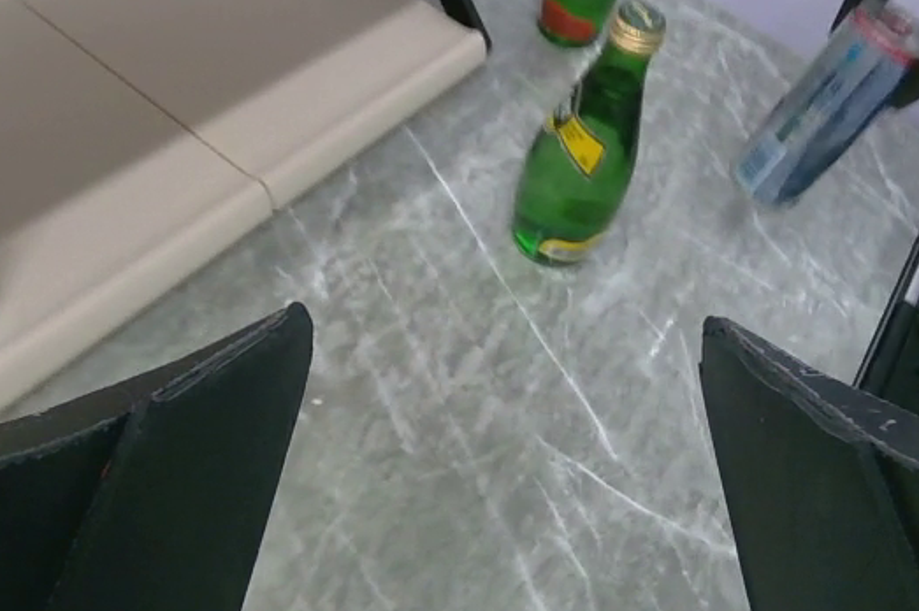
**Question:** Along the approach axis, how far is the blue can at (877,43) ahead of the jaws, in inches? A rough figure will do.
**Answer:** 9

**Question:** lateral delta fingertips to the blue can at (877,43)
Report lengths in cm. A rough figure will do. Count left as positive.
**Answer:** -19

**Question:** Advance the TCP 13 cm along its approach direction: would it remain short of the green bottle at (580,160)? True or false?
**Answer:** true

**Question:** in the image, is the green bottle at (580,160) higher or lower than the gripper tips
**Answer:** higher

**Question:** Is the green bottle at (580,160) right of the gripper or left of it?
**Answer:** right

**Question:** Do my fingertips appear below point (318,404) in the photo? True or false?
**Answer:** false

